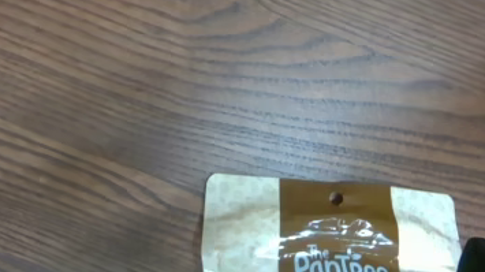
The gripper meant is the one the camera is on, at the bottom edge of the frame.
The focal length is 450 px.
1. What's the sideways correction so the jaws line up with the brown pouch, in cm? Round it. Tell me briefly.
6 centimeters to the right, more or less.
2. Would the gripper still be short of the brown pouch after advancing 8.6 centimeters in the direction it points? Answer yes or no.
yes
